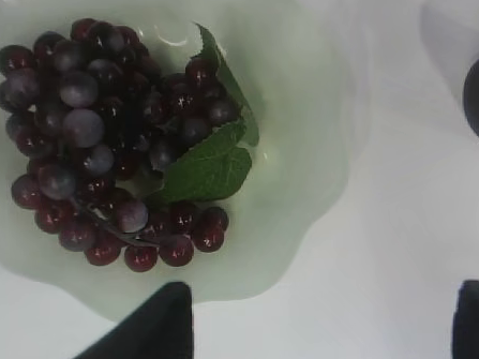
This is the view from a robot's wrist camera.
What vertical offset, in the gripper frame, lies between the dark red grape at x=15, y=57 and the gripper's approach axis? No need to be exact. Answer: Up: 0.03 meters.
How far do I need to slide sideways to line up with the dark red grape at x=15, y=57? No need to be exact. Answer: Left: 0.16 meters.
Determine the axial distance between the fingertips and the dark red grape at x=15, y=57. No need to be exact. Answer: Around 0.17 meters.
